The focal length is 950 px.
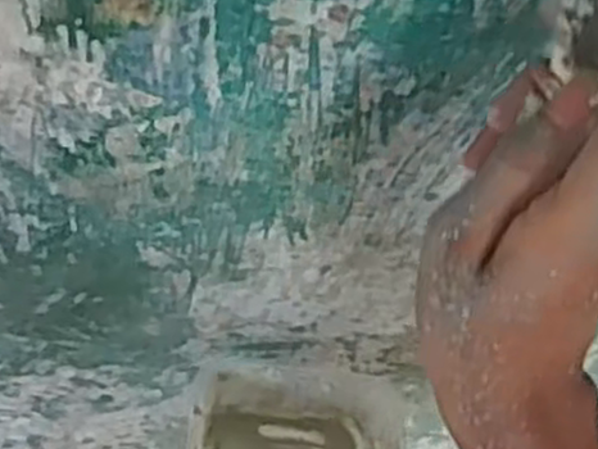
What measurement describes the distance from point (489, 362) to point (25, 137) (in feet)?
0.58

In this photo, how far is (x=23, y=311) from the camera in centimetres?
44.6

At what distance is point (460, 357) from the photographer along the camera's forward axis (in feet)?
0.98

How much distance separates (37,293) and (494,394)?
22.4cm

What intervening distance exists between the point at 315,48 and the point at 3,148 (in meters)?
0.12

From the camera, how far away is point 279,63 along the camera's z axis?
0.33 m

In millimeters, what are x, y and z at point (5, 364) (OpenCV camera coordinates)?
(-155, 74, 494)

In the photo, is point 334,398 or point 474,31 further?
point 334,398

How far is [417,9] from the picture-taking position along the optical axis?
0.32 metres

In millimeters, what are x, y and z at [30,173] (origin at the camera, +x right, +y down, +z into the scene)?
(-100, -19, 354)

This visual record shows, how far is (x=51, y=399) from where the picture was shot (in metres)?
0.55

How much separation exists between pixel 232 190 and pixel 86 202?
5.9cm

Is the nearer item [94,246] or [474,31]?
[474,31]

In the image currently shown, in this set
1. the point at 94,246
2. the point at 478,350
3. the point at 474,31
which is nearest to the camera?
the point at 478,350

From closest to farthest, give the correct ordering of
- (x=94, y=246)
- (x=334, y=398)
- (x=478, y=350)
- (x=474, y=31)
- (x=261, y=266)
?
1. (x=478, y=350)
2. (x=474, y=31)
3. (x=94, y=246)
4. (x=261, y=266)
5. (x=334, y=398)

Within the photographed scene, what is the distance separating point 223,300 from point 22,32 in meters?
0.21

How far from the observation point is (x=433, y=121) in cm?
37.4

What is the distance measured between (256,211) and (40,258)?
0.312 ft

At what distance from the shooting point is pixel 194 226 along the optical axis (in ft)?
1.34

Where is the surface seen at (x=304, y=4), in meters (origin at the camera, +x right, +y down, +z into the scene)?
(0.002, -0.069, 0.308)

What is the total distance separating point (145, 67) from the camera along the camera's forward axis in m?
0.32

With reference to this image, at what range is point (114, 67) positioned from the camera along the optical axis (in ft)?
1.03

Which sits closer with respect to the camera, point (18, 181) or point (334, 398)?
point (18, 181)
